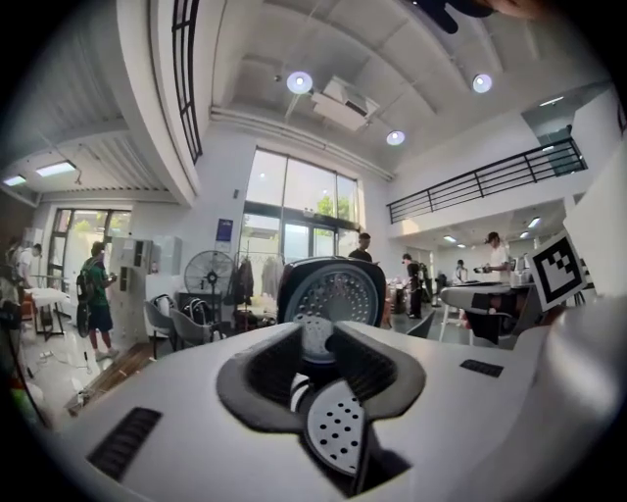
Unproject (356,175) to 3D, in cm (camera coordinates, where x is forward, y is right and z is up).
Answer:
(474.1, 128.0, 255.5)

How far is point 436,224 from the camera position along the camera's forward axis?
139.93 inches

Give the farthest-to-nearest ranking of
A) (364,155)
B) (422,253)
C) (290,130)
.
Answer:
1. (422,253)
2. (364,155)
3. (290,130)

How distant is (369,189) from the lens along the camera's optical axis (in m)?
4.821

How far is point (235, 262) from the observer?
8.752 ft

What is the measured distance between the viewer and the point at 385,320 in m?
2.701

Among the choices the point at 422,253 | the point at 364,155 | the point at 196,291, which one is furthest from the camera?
the point at 422,253

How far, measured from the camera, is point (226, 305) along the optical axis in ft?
7.991

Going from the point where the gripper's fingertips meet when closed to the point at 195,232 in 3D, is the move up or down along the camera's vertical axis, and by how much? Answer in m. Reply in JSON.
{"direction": "up", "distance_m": 0.378}

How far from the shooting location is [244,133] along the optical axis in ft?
9.734

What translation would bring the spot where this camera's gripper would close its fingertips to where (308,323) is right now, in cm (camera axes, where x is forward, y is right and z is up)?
(17.0, -3.0, -9.3)

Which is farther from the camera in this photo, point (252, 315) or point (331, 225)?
point (331, 225)

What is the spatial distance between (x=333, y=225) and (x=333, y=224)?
0.187 feet

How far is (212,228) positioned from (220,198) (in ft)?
2.169

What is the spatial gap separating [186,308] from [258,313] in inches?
67.24

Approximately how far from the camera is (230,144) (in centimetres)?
278.6

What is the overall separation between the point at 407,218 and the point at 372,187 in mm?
1599

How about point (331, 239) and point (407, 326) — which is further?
point (331, 239)

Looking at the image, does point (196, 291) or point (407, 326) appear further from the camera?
point (407, 326)

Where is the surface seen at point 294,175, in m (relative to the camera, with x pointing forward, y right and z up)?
(3.808, -0.672, 2.035)

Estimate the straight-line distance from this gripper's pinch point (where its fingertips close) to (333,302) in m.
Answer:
0.202

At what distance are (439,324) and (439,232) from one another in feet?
9.039

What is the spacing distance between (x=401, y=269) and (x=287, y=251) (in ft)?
13.778

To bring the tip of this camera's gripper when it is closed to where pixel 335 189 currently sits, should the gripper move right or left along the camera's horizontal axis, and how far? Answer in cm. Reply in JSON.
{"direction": "right", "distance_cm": 51.3}

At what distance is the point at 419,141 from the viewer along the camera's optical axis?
12.554ft

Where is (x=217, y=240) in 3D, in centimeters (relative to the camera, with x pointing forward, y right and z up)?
(251.8, -194.6, 17.9)

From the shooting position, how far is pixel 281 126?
3.020 meters
